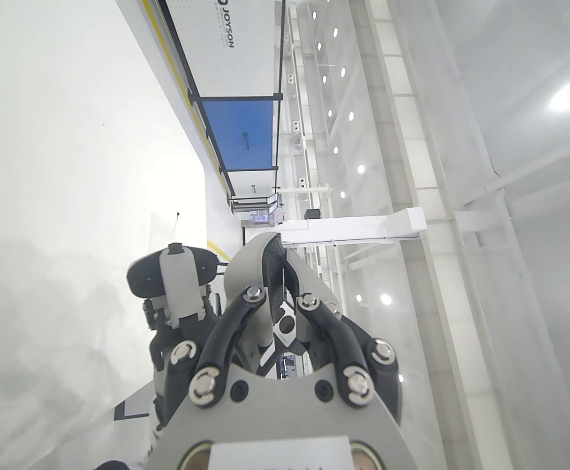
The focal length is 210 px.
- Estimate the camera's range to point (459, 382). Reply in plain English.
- Approximately 1.86 m.
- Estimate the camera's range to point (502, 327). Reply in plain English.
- Approximately 1.77 m.
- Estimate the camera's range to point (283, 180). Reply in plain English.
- Approximately 4.63 m.
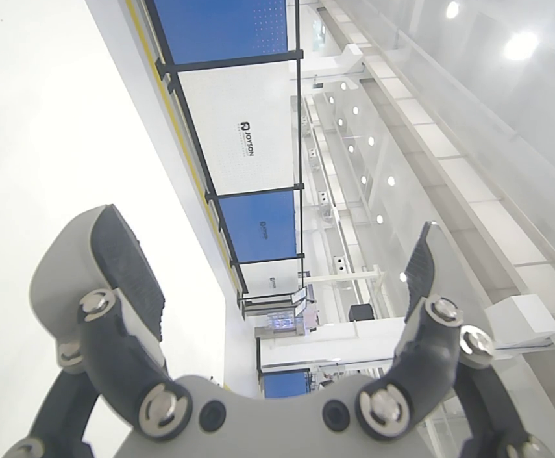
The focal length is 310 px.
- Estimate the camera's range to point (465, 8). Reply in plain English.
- Approximately 3.13 m.
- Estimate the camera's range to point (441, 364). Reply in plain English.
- Approximately 0.07 m.
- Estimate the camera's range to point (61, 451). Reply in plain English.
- Approximately 0.07 m.
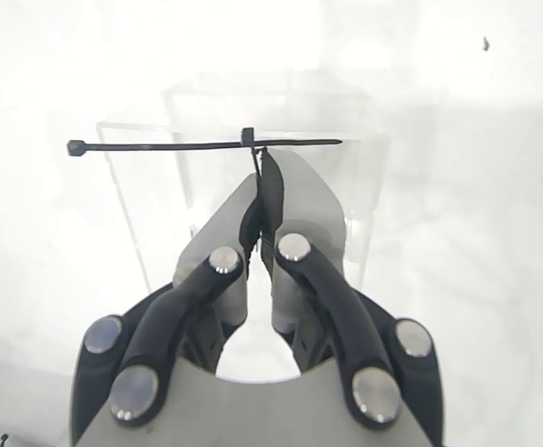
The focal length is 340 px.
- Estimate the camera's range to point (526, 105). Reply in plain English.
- Approximately 0.11 m.
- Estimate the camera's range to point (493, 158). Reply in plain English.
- Approximately 0.12 m.
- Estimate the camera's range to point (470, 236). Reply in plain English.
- Approximately 0.15 m.
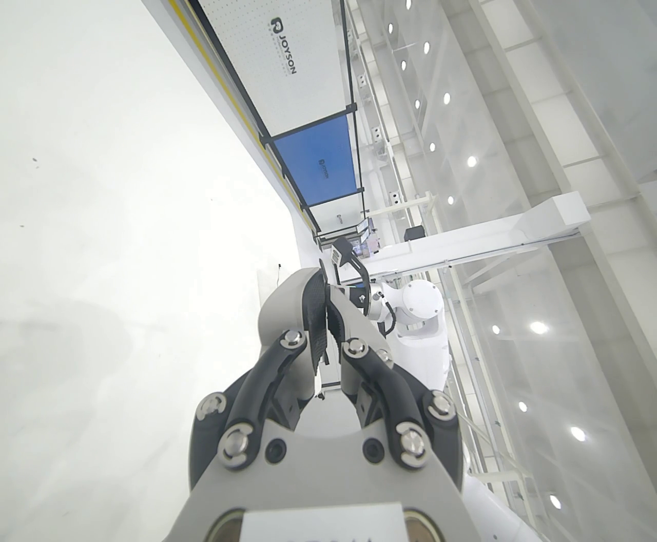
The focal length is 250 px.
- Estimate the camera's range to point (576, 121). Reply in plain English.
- Approximately 2.20 m.
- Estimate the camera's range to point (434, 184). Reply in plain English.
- Approximately 4.35 m.
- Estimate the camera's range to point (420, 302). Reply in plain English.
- Approximately 0.39 m.
